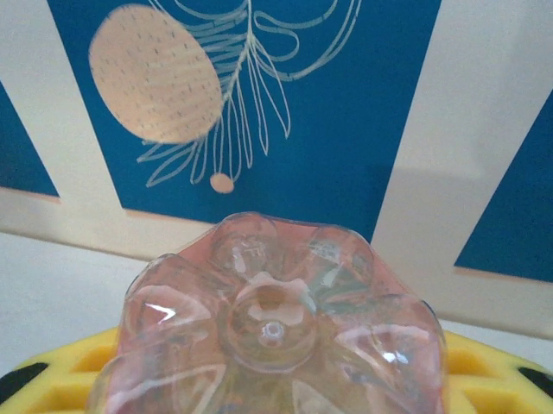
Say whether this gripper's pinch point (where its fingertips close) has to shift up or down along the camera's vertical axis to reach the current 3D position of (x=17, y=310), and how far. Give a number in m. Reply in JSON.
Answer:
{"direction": "down", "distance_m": 0.144}

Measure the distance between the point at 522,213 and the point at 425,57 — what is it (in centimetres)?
23.9

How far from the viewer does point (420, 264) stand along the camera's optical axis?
1.680 ft

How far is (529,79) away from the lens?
0.324 metres

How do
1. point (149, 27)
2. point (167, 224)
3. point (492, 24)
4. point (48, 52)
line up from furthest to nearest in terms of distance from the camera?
point (167, 224) > point (48, 52) > point (149, 27) > point (492, 24)

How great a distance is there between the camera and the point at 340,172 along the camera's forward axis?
44.0 cm

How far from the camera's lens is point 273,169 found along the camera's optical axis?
0.460 metres

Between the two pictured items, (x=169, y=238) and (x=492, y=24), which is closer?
(x=492, y=24)

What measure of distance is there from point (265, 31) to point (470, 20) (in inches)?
7.58

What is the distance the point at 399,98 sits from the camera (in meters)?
0.363

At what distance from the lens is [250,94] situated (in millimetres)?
398

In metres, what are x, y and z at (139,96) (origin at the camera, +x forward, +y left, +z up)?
(0.432, 0.173, 0.142)

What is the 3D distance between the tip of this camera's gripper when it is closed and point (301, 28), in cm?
32.7

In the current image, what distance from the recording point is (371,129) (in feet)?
1.288

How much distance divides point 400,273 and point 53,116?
0.573 meters

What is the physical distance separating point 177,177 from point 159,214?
0.322 ft

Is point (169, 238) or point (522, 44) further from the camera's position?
point (169, 238)

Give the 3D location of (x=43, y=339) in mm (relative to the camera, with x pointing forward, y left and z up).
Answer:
(535, 368, -211)

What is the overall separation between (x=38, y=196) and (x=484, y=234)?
28.87 inches

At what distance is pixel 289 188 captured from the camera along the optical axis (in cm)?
47.5

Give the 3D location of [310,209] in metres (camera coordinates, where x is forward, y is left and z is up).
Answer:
(0.491, -0.052, -0.003)

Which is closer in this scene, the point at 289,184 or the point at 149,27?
the point at 149,27

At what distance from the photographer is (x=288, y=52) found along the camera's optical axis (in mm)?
358

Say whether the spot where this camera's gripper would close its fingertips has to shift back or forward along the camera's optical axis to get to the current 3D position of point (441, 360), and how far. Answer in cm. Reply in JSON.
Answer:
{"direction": "back", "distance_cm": 2.3}

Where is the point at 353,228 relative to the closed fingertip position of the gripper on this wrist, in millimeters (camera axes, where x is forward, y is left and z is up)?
(402, -114, 1)

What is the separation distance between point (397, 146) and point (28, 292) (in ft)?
2.158

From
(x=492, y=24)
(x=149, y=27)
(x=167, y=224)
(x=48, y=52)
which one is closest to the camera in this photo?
(x=492, y=24)
